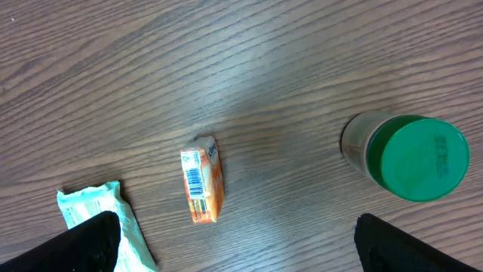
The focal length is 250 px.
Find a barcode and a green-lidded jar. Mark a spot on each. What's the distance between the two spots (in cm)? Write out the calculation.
Barcode: at (193, 174), depth ≈ 22.2 cm
Green-lidded jar: at (408, 149), depth ≈ 18.2 cm
Offset across the image ≈ 17.0 cm
Depth offset = 22.2 - 18.2 = 4.0 cm
Distance = √(offset across the image² + depth offset²) = √(17.0² + 4.0²) = 17.5 cm
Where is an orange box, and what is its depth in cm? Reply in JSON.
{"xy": [200, 159], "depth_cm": 22.0}
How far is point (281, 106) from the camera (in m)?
0.261
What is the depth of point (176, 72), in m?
0.259
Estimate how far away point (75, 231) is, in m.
0.073
